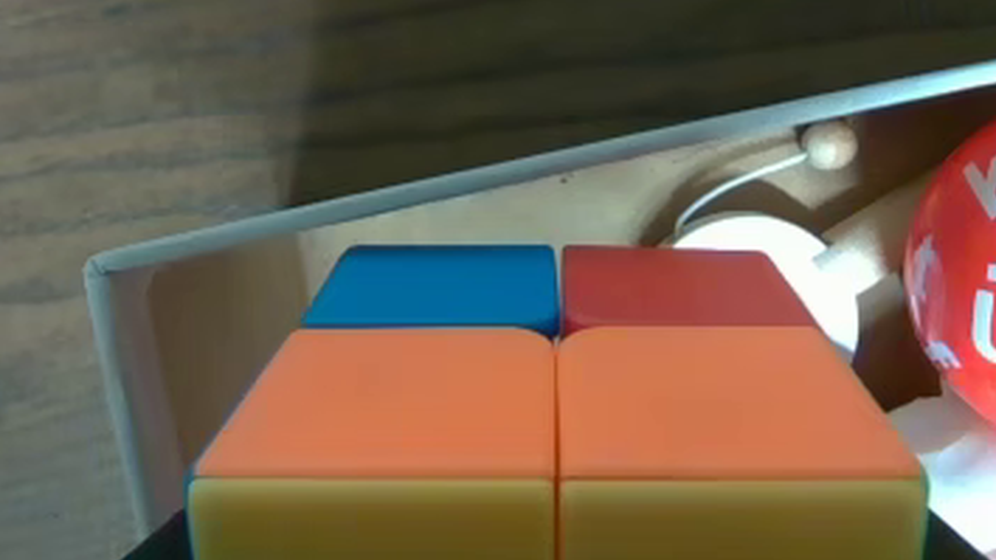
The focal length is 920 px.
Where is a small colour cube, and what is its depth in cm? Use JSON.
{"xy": [372, 491], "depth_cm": 6.7}
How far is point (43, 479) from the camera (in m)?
0.197
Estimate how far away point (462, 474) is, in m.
0.068
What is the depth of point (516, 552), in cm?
6.8
